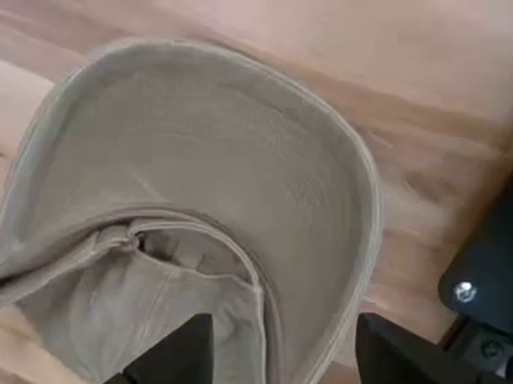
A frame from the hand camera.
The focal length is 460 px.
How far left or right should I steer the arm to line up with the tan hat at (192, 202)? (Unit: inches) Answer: Left: 1.5 inches.
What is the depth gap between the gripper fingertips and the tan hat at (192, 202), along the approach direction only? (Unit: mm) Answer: About 119 millimeters.
